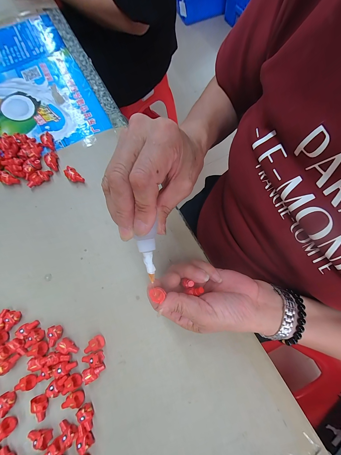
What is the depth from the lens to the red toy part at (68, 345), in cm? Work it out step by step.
Edge pixels: (55, 349), (79, 349)
Physical span parallel to the image plane ~ 3.0 cm
Apparent span = 79 - 55 = 24 px
Focal length ~ 180 px
Distance = focal length * physical span / apparent span = 180 * 3.0 / 24 = 22.5 cm
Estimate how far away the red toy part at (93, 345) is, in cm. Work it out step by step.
Edge pixels: (83, 351), (105, 342)
Physical span parallel to the image plane ~ 3.0 cm
Apparent span = sqrt((105 - 83)**2 + (351 - 342)**2) = 24 px
Distance = focal length * physical span / apparent span = 180 * 3.0 / 24 = 22.5 cm
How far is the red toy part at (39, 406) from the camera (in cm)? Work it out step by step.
Edge pixels: (44, 394), (37, 421)
Physical span parallel to the image plane ~ 3.4 cm
Apparent span = sqrt((44 - 37)**2 + (421 - 394)**2) = 28 px
Distance = focal length * physical span / apparent span = 180 * 3.4 / 28 = 21.9 cm
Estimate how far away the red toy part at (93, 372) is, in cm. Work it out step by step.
Edge pixels: (82, 376), (105, 367)
Physical span parallel to the image plane ~ 3.1 cm
Apparent span = sqrt((105 - 82)**2 + (376 - 367)**2) = 25 px
Distance = focal length * physical span / apparent span = 180 * 3.1 / 25 = 22.3 cm
